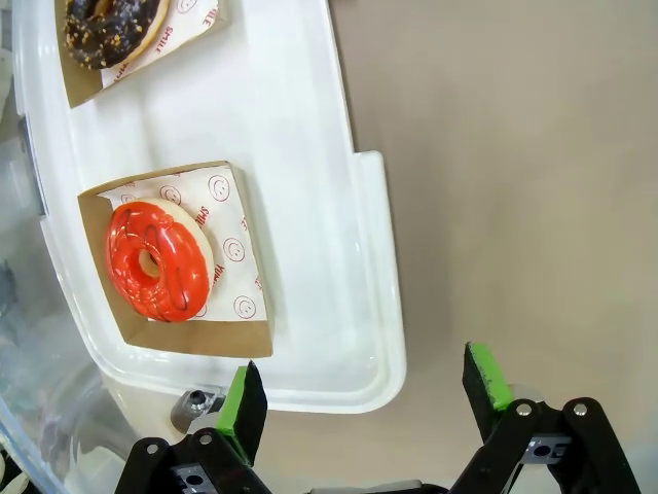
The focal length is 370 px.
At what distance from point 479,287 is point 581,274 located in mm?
75

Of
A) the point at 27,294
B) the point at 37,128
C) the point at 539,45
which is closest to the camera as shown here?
the point at 539,45

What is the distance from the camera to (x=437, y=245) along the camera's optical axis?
227 millimetres

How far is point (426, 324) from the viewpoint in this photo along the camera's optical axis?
0.248m

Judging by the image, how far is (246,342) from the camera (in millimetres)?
259

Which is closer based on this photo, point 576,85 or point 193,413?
point 576,85

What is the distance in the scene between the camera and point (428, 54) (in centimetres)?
18.8

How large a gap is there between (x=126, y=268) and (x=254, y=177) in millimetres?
113

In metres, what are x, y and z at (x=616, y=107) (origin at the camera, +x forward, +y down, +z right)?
(0.169, -0.090, 0.179)

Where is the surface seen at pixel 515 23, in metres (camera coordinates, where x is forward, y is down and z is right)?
(0.168, -0.133, 0.109)

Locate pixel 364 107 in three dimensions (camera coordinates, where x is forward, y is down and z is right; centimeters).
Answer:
(20.7, -8.5, 2.1)

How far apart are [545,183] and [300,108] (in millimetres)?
155

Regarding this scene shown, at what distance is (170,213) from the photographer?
0.744 ft

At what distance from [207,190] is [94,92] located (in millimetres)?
121

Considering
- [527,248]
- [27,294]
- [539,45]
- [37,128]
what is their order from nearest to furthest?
[539,45] → [527,248] → [37,128] → [27,294]

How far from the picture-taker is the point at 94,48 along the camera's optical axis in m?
0.188

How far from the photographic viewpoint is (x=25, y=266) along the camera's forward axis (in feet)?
0.867

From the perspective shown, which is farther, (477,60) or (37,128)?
(37,128)

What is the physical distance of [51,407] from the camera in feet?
0.923

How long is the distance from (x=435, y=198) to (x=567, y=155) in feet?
0.292

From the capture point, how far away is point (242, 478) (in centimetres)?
8.1

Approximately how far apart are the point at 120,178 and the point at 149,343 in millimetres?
130

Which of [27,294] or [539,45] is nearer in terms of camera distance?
[539,45]
